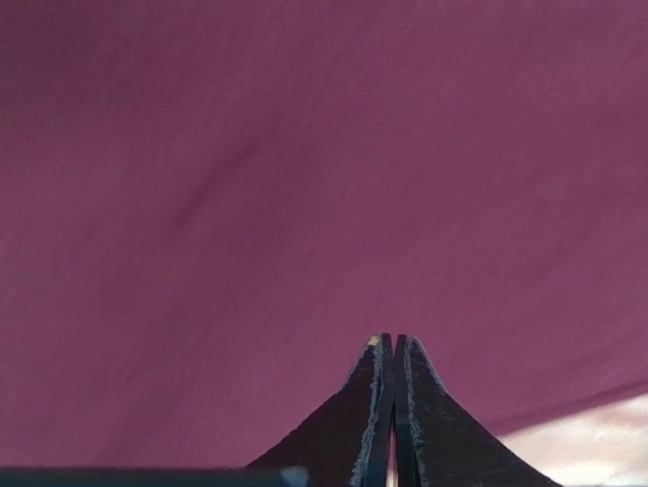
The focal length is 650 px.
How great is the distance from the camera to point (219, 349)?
0.243 meters

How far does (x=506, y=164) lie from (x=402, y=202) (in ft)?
0.166

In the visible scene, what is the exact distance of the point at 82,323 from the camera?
21.6 centimetres

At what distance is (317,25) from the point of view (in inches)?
8.07

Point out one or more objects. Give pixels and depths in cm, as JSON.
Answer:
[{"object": "napkin", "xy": [348, 172], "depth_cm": 23.4}]

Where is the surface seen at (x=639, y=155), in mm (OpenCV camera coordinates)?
(152, -42, 299)

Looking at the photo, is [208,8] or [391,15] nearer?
[208,8]

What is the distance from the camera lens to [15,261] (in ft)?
0.649

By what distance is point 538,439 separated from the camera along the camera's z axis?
374mm

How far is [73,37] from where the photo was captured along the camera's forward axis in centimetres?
17.9

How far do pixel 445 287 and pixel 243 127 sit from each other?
0.119 meters

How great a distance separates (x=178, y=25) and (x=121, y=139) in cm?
3.6

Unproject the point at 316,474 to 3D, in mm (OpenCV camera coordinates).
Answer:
(-1, 26, 74)

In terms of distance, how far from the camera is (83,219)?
0.660ft

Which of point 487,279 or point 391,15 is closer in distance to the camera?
point 391,15

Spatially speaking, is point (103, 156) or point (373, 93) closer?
point (103, 156)

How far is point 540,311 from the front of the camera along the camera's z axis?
31.9 centimetres

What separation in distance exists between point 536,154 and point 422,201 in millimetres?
58
